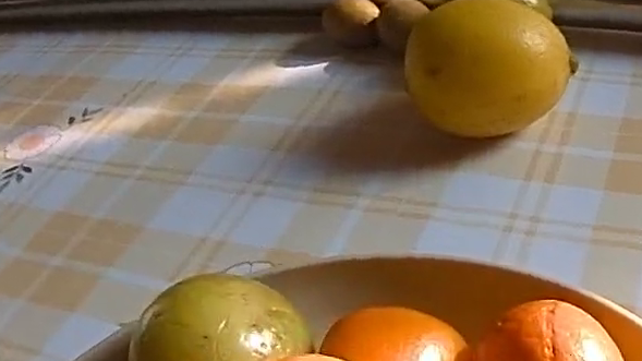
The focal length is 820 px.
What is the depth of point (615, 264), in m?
0.249
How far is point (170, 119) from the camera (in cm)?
37.5
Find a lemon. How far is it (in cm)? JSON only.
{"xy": [486, 64], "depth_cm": 28.2}
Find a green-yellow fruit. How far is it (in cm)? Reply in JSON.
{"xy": [207, 331], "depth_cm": 19.0}
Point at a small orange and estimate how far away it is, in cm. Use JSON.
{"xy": [420, 356], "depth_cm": 18.9}
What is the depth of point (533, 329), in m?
0.178
